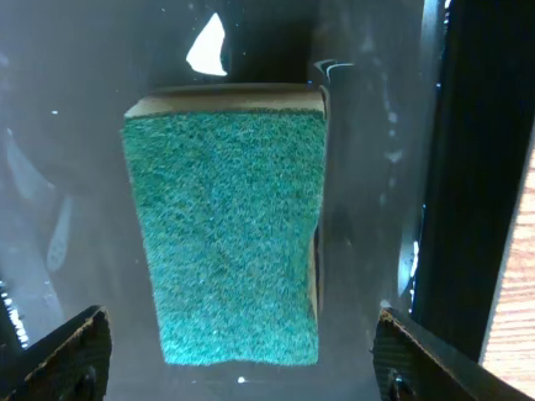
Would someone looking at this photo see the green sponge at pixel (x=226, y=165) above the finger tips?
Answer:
Yes.
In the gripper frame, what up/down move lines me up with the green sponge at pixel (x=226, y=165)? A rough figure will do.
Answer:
Go 3 cm up.
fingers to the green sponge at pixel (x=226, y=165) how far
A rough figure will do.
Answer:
Around 4 cm to the green sponge.
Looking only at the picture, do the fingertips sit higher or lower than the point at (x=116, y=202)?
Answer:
The fingertips are lower in the picture.
